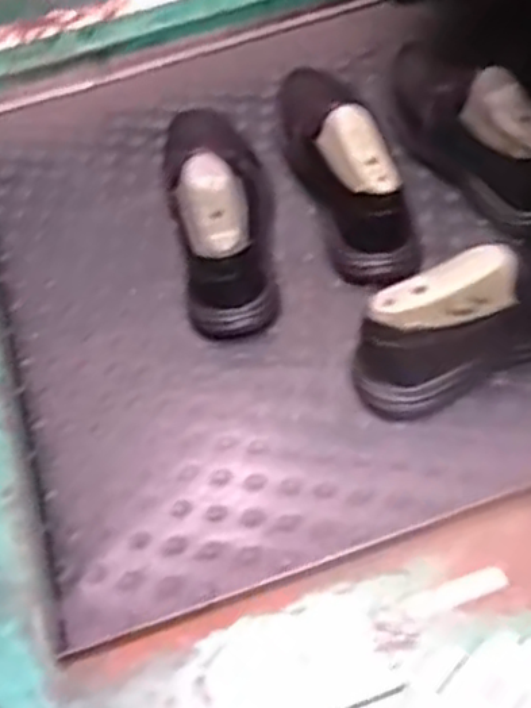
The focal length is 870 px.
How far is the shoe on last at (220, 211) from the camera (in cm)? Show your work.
Opposite edges: (203, 109), (243, 336)
True span ~ 22.4 cm
Span in pixels = sqrt((243 - 203)**2 + (336 - 109)**2) = 230 px
Distance = focal length * true span / span in pixels = 870 * 22.4 / 230 = 84.7 cm
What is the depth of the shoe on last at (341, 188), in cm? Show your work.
Opposite edges: (298, 67), (394, 282)
True span ~ 23.4 cm
Span in pixels = sqrt((394 - 298)**2 + (282 - 67)**2) = 235 px
Distance = focal length * true span / span in pixels = 870 * 23.4 / 235 = 86.6 cm
